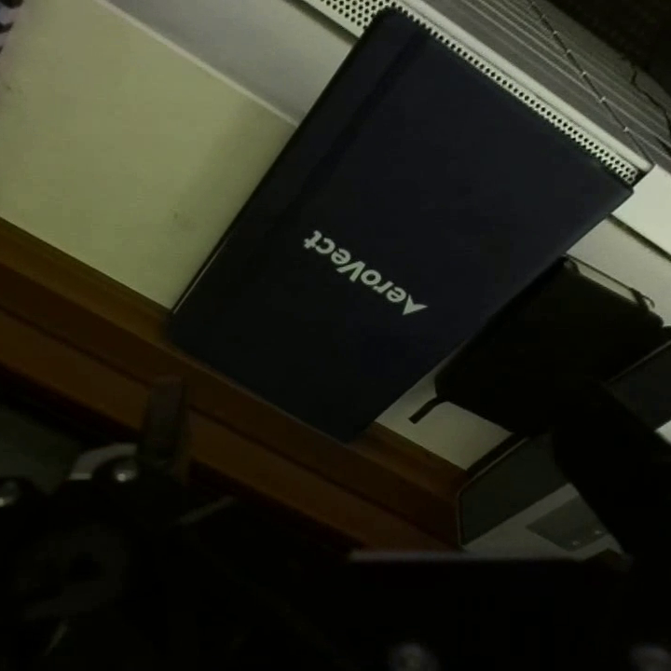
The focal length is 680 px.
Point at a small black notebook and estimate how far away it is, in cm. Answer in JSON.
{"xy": [430, 194], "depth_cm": 32.7}
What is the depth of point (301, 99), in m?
0.35
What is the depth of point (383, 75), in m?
0.30
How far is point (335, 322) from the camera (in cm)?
37.9
